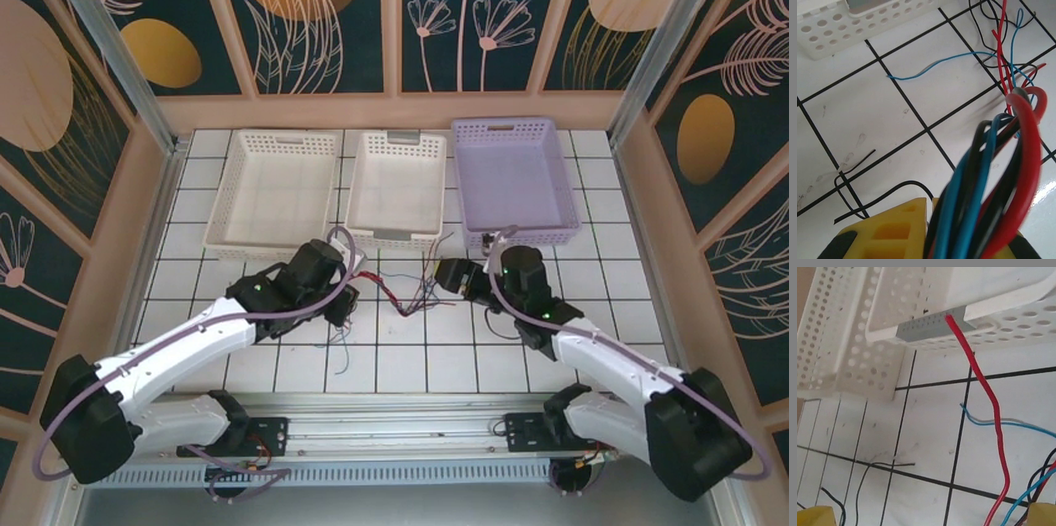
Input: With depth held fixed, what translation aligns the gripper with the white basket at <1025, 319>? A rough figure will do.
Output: 6 centimeters right and 4 centimeters up
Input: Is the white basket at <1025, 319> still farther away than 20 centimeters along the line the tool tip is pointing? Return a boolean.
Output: False
